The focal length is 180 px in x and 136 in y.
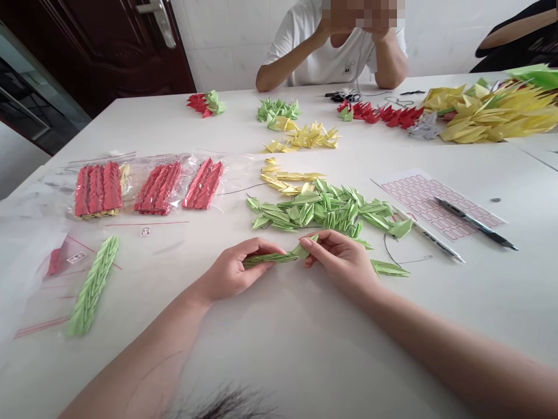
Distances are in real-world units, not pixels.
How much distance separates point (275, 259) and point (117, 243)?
0.936 ft

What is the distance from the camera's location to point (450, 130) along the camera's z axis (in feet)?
1.861

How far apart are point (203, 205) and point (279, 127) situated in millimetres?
421

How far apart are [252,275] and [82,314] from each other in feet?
0.842

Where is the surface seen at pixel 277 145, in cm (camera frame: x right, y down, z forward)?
(-0.8, -22.0, 48.7)

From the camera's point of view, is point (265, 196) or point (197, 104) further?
point (197, 104)

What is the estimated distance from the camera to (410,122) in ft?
1.952

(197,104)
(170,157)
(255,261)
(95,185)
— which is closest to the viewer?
(255,261)

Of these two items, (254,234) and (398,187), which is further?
(398,187)

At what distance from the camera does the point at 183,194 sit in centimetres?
35.4

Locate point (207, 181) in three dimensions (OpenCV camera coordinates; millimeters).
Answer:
(-157, -80, 380)

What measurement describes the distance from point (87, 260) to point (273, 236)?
333 mm

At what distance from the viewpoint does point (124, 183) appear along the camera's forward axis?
35.2 cm

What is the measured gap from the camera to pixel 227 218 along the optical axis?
0.344 m

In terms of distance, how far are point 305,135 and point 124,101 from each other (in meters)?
0.807

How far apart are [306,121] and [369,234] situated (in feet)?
1.652

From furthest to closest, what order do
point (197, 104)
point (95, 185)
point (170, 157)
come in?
point (197, 104)
point (170, 157)
point (95, 185)

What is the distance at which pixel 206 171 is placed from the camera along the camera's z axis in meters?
0.400

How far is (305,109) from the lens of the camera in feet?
2.232

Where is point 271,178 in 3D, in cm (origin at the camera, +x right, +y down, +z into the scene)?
(-2.0, -9.0, 40.6)

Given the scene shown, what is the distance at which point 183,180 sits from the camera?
1.240ft

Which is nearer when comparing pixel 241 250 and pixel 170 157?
pixel 241 250

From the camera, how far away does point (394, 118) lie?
2.006 feet
